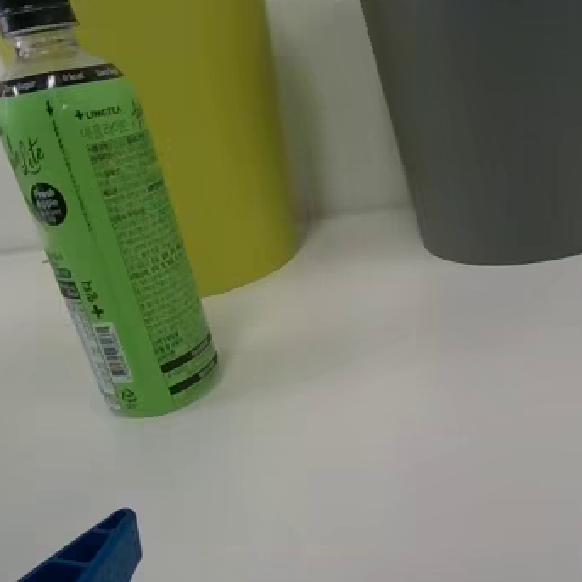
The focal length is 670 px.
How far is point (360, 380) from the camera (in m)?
0.34
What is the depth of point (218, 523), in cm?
26.0
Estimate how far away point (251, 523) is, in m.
0.26
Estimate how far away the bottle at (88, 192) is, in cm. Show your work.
Physical span ≈ 6.0 cm
Endpoints: (32, 213), (158, 167)
Apparent span = sqrt((158 - 32)^2 + (213 - 167)^2) = 134 px
Distance = focal length * physical span / apparent span = 670 * 6.0 / 134 = 30.0 cm
